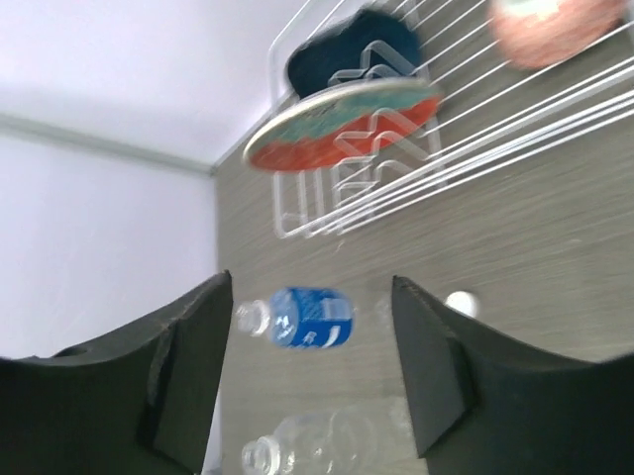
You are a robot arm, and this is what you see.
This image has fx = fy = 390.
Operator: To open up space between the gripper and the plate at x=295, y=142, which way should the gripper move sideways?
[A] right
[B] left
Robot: A
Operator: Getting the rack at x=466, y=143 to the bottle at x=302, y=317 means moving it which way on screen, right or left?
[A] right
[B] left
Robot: B
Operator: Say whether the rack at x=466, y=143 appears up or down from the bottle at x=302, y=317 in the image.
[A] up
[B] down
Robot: A
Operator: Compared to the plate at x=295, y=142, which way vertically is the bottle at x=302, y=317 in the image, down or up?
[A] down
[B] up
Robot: A
